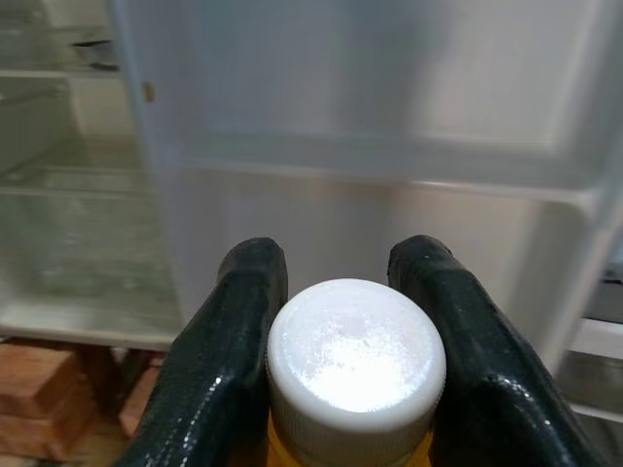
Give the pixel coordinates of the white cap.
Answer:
x=355, y=355
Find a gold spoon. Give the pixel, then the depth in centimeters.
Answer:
Not visible.
